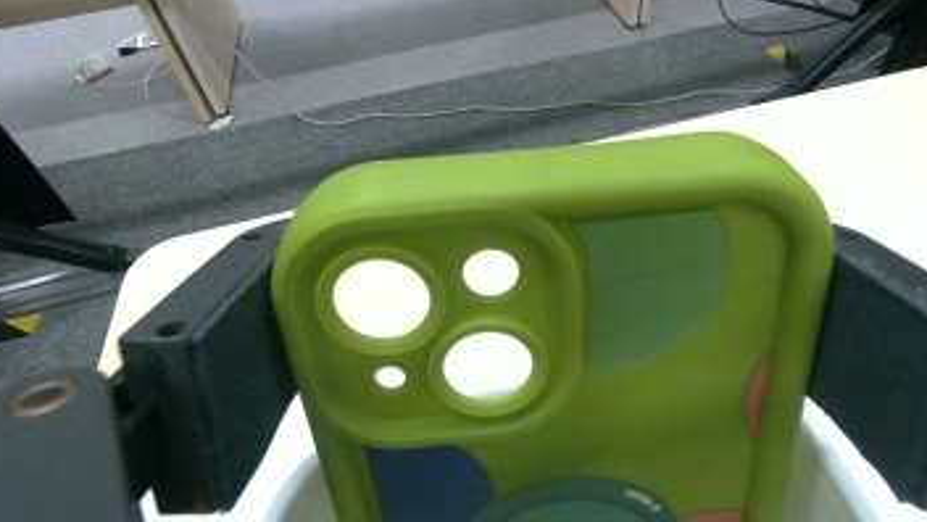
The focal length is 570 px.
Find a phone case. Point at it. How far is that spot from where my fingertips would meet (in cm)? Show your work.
Where the fingertips would meet: at (544, 244), depth ≈ 11.4 cm
Phone case: at (549, 304), depth ≈ 6.7 cm
Ahead = object depth − fingertip depth = 6.7 − 11.4 = -4.7 cm
Right of the fingertips ≈ -0.3 cm
Down from the fingertips ≈ 0.4 cm
Total distance = √(ahead² + right² + down²) = √((-4.7)² + (-0.3)² + 0.4²) = 4.7 cm
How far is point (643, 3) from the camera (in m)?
1.608
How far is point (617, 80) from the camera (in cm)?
149.0
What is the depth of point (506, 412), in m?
0.073
